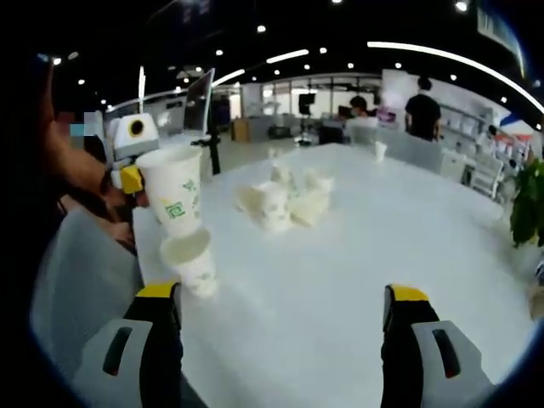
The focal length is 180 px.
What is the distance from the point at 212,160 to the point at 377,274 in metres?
0.75

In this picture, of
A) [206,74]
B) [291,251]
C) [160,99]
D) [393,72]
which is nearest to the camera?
[291,251]

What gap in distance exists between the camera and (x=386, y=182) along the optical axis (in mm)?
561

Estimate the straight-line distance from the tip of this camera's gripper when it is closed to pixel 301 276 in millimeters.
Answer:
135

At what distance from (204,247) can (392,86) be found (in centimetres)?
526.0

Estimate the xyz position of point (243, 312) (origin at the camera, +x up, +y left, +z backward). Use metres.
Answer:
(-0.137, 0.048, -0.200)

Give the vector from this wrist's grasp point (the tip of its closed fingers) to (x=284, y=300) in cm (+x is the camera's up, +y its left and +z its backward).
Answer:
(-7.0, 0.6, -8.9)

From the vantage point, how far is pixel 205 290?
215mm

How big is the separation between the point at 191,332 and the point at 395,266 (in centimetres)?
32.5

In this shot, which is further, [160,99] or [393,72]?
[160,99]

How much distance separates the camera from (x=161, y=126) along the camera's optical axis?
4275 millimetres

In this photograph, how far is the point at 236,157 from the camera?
380.2cm

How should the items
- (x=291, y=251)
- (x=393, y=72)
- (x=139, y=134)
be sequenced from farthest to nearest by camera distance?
(x=393, y=72) > (x=291, y=251) > (x=139, y=134)

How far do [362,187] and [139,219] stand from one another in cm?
66.8

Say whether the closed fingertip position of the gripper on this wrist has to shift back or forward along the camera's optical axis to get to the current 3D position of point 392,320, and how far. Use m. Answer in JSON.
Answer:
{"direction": "back", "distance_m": 0.065}

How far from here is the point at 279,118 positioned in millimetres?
5062

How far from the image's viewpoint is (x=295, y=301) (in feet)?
0.71

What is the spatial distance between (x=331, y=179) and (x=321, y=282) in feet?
0.73

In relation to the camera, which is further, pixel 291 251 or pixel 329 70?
pixel 329 70

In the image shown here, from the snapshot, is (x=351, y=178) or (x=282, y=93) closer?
(x=351, y=178)

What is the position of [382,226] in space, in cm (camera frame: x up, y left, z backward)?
(-4.4, -22.4, -34.6)

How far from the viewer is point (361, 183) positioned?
1.806 feet

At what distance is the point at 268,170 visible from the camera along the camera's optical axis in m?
0.66

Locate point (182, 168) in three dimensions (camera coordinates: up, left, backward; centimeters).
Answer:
(3.0, 7.9, -12.6)

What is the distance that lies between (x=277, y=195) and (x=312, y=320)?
213 mm

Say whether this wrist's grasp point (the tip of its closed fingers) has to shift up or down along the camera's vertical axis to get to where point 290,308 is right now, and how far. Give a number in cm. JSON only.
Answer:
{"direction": "down", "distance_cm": 7.7}

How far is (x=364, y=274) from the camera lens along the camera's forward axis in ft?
0.80
